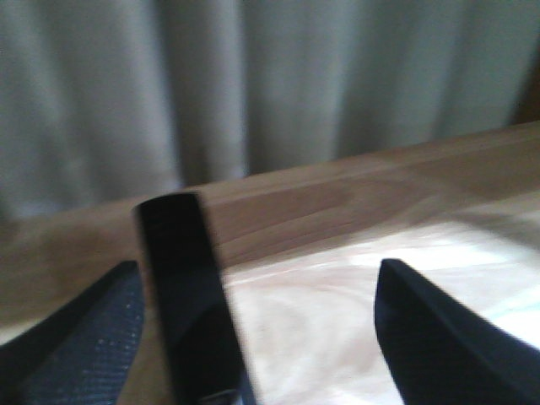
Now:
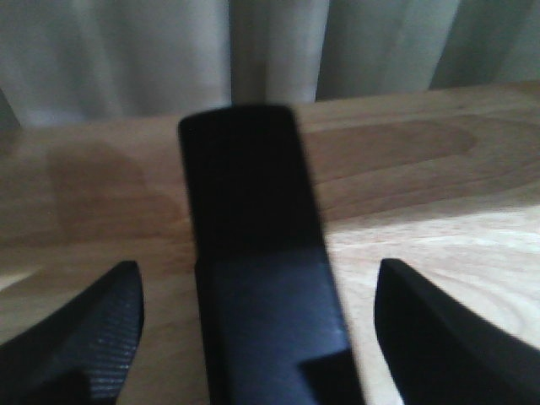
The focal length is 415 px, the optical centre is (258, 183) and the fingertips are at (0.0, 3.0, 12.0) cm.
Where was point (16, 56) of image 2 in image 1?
[9, 164]
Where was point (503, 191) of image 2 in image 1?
[366, 229]
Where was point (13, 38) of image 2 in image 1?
[7, 151]
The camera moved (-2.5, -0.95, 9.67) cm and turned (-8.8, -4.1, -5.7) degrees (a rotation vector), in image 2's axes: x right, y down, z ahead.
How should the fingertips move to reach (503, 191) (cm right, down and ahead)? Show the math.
Same point in image 1: (366, 229)
Lens distortion: small
With the camera's turn undone = (366, 229) rotated by (8.8, 4.1, 5.7) degrees = (395, 178)
Parallax in x = 395 - 503 = -108 px
Pixels from centre = 395 - 258 = 137 px
Depth = (focal length × move right - pixels from centre × move ahead) / parallax = (415 × (-2.5) - 137 × 9.67) / (-108) = (-1037.5 - 1324.79) / (-108) = -2362.29 / (-108) = 21.9 cm
Right of the camera = (x - centre x) × depth / focal length = (503 - 258) × 21.9 / 415 = 12.9 cm
Down from the camera = (y - centre y) × depth / focal length = (191 - 183) × 21.9 / 415 = 0.4 cm
From the fingertips = (right, down, depth) - fingertips = (12.9, 0.4, 21.9) - (0.0, 3.0, 12.0) = (12.9, -2.6, 9.9) cm
Between the fingers? no
